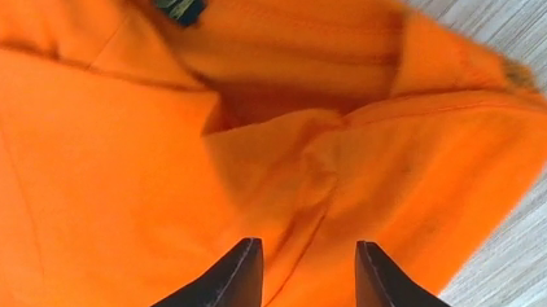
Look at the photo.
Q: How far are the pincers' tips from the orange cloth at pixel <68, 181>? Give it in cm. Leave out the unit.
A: 12.1
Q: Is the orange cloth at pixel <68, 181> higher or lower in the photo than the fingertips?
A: higher
